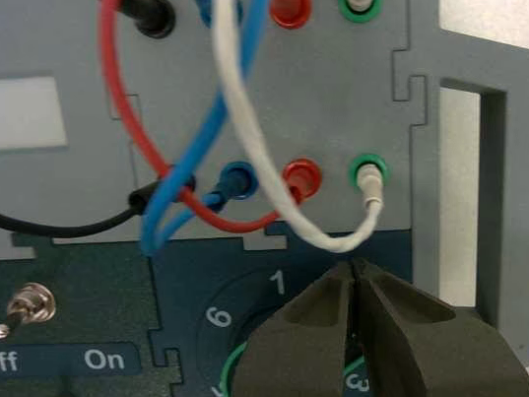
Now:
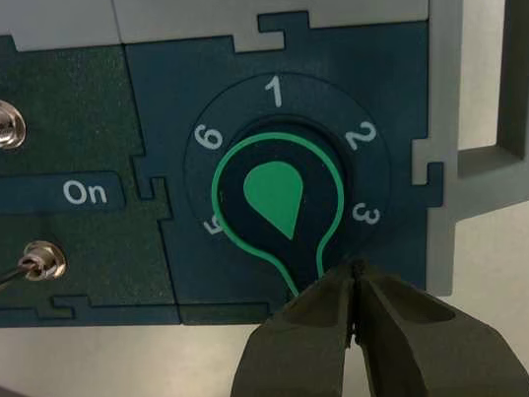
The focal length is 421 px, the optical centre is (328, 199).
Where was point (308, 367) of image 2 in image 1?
on the gripper
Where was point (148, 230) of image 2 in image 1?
[160, 392]
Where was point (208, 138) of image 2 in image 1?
[218, 318]
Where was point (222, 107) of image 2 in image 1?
[231, 294]
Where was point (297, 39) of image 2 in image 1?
[298, 242]
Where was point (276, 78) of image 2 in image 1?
[279, 271]
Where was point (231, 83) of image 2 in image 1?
[240, 274]
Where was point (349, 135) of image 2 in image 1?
hidden
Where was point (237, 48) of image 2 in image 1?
[246, 247]
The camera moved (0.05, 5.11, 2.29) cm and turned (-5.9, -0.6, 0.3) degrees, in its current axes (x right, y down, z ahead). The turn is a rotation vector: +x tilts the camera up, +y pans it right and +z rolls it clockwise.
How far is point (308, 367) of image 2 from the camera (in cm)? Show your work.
Same point in image 1: it moves with the camera, so can't triangulate
Depth: about 7.2 cm
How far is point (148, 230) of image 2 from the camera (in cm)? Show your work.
Same point in image 1: (160, 392)
Lens distortion: small
Without the rotation = (160, 392) rotated by (5.9, 0.6, -0.3) degrees = (173, 342)
Disparity in y = 342 - 230 = 112 px
Pixels from centre = 342 - 199 = 143 px
Depth = (focal length * move down - pixels from centre * move ahead) / disparity = (421 * 5.11 - 143 * 2.29) / 112 = (2151.31 - 327.47) / 112 = 1823.84 / 112 = 16.3 cm
